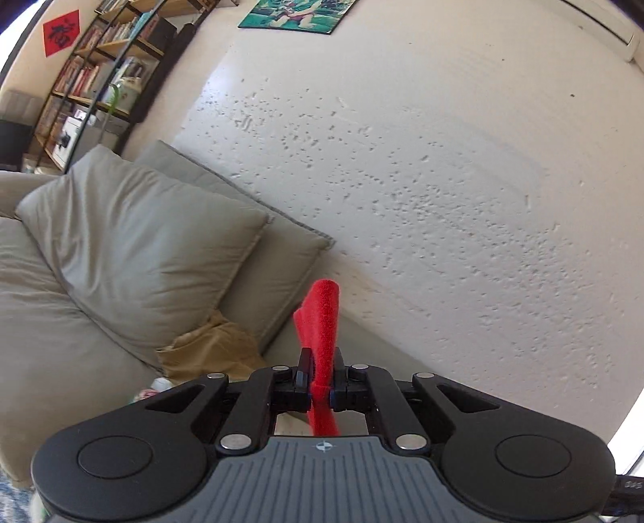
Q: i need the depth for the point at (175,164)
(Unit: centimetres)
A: 90 cm
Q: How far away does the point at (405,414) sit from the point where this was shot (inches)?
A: 3 in
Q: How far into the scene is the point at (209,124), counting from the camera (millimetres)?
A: 990 mm
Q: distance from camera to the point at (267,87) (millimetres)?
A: 911 mm
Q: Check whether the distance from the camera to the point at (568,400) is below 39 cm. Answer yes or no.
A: no
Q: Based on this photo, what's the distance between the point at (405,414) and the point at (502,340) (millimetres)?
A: 814 mm
